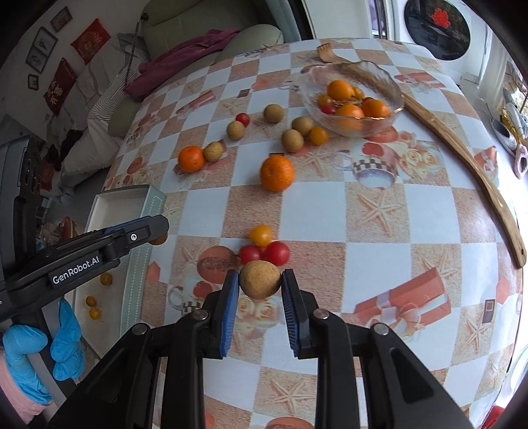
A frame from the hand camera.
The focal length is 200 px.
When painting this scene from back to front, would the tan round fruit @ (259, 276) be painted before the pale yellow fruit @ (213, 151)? no
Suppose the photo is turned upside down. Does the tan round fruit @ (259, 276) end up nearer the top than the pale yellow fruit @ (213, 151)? yes
